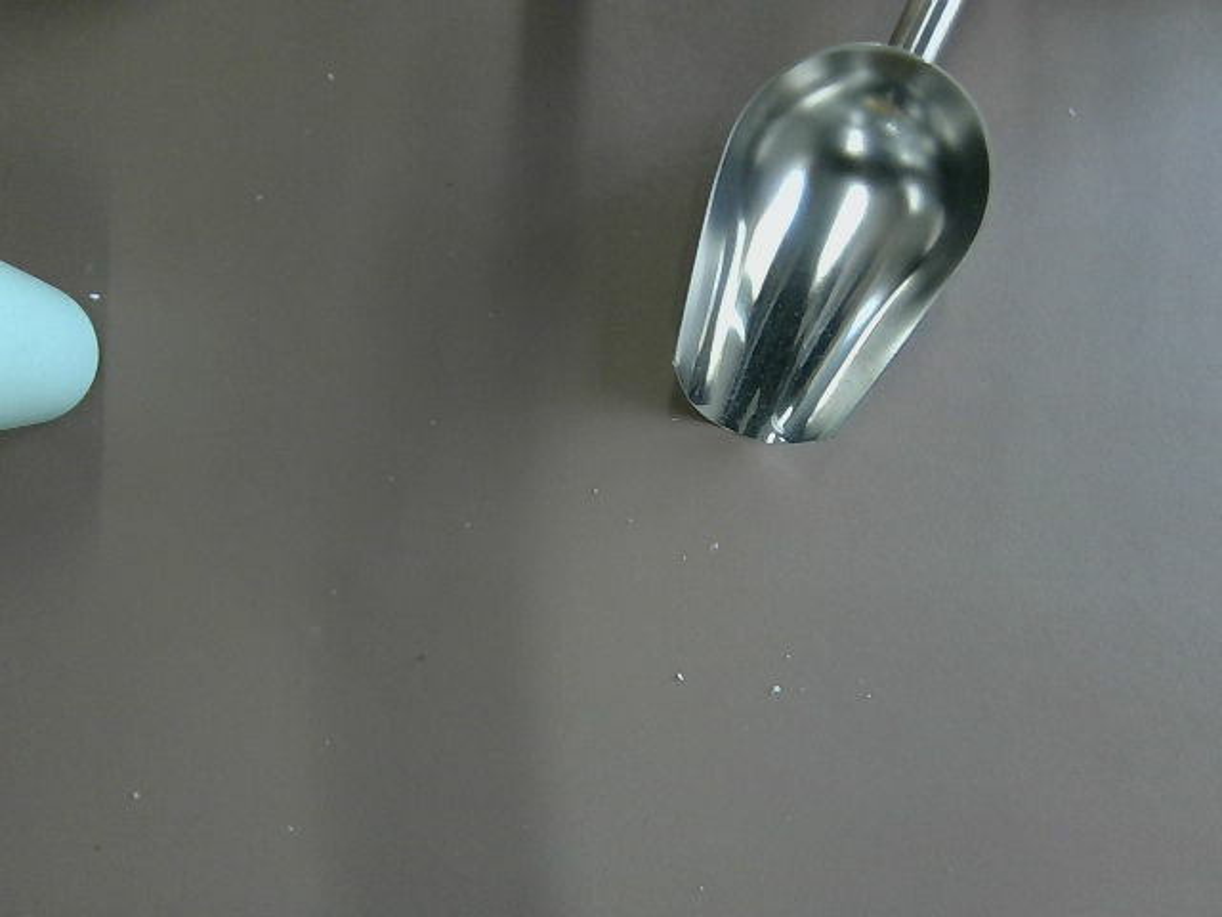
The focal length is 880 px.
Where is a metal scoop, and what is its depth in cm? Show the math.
Pixel: (850, 190)
Edge pixels: (719, 173), (963, 255)
Size in the image = √((963 − 719)² + (255 − 173)²) = 257 px
Real size ≈ 9.5 cm
Depth = focal length × real size / size in the image = 880 × 9.5 / 257 = 32.5 cm
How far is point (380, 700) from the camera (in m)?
0.363
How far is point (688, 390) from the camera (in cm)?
34.5
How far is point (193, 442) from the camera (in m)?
0.361
